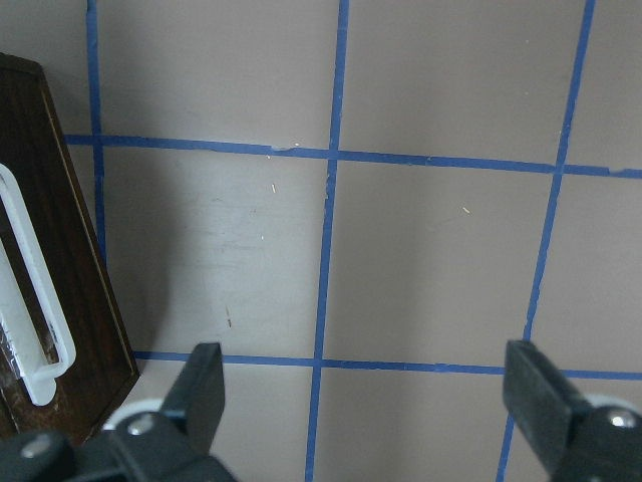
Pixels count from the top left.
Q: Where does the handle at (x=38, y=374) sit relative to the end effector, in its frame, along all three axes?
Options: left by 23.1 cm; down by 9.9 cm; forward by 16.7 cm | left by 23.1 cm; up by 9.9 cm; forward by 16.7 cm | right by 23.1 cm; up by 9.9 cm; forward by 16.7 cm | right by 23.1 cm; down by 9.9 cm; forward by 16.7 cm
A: left by 23.1 cm; down by 9.9 cm; forward by 16.7 cm
